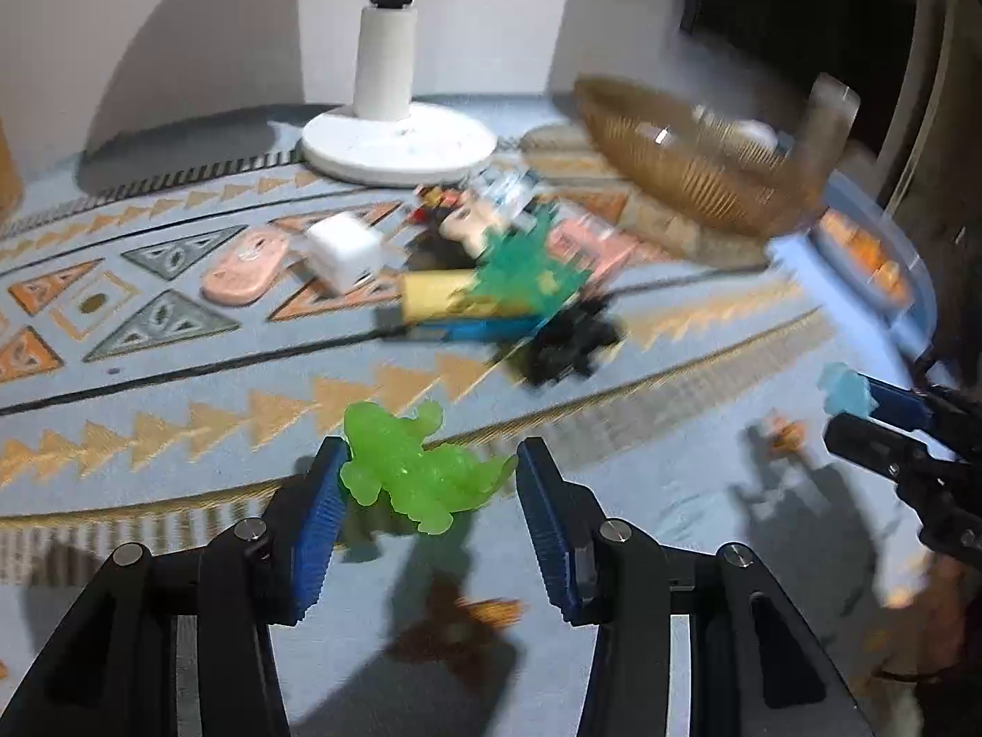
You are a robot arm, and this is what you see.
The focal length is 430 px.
### Would it be incorrect to say the white charger cube seen at (343, 247) sits farther from the lens than the bright green translucent toy lizard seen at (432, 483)?
No.

### Cropping slivers off the image's upper edge, which object is lost sooner, the white charger cube seen at (343, 247) or the bright green translucent toy lizard?
The white charger cube.

### Which direction, left or right, would you tug the white charger cube seen at (343, 247) to get it farther from the middle of the image?
Left.

### If the bright green translucent toy lizard were perfectly sharp in this shot, would any blur on the white charger cube seen at (343, 247) come from it being behind the focus or in front of the focus?
Behind the focus.

